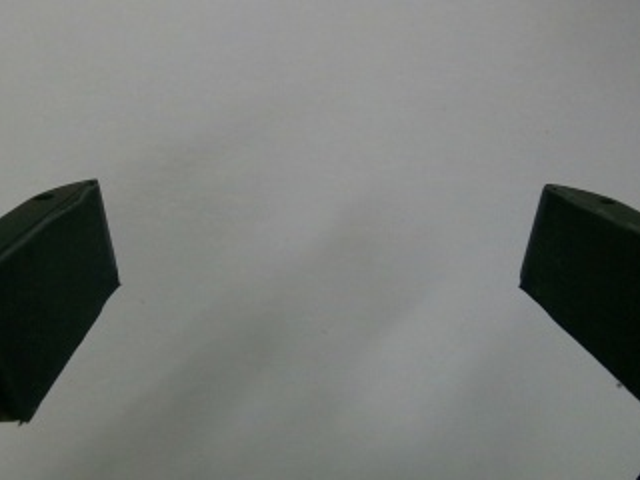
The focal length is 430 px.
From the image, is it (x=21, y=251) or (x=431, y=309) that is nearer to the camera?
(x=21, y=251)

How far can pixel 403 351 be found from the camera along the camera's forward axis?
0.155m

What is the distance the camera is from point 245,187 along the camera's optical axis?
0.174 metres

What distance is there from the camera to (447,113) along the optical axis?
8.07 inches

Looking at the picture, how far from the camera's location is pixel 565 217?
0.085 meters

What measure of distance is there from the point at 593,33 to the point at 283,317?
23.0 cm

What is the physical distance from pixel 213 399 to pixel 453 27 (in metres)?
0.215

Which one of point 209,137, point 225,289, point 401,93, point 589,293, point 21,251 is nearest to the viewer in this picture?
point 21,251

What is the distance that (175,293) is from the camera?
151 millimetres

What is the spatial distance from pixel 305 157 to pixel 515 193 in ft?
0.300

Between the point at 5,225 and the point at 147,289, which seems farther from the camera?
the point at 147,289

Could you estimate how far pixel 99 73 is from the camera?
18.8cm

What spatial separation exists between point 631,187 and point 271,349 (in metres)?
0.175

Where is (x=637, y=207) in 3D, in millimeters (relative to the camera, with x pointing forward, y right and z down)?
(196, 138, -14)

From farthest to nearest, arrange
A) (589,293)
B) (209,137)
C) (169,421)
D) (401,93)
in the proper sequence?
(401,93) → (209,137) → (169,421) → (589,293)

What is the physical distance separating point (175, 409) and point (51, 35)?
7.08 inches

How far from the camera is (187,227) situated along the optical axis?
0.162m

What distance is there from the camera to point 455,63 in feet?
0.720

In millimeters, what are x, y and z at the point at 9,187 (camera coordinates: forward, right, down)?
(158, -120, -20)

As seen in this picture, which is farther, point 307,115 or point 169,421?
point 307,115

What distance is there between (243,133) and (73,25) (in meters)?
0.103

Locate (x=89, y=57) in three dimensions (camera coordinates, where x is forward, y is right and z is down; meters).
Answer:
(0.191, -0.106, -0.084)

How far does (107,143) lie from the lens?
17.3 cm
